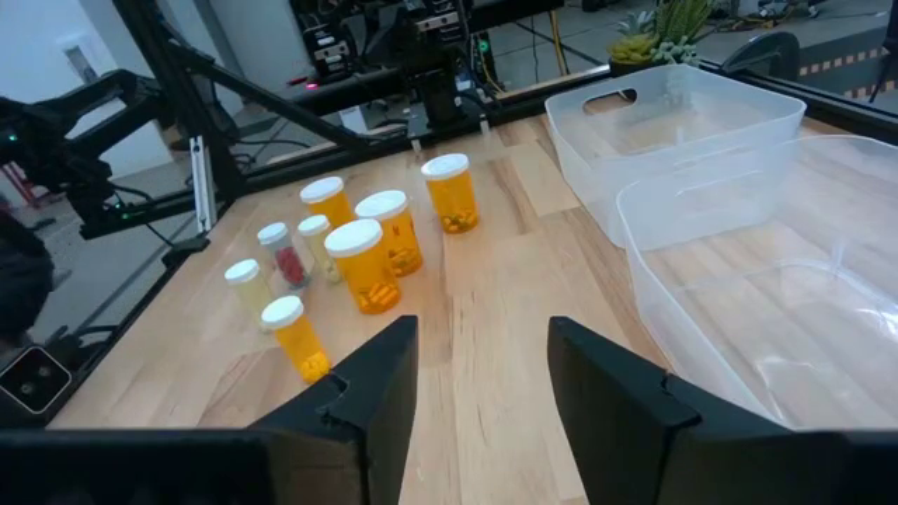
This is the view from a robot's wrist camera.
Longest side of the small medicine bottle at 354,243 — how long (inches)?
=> 2.9 in
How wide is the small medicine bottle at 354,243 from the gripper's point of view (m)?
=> 0.037 m
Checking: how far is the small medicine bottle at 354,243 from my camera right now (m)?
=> 0.343 m
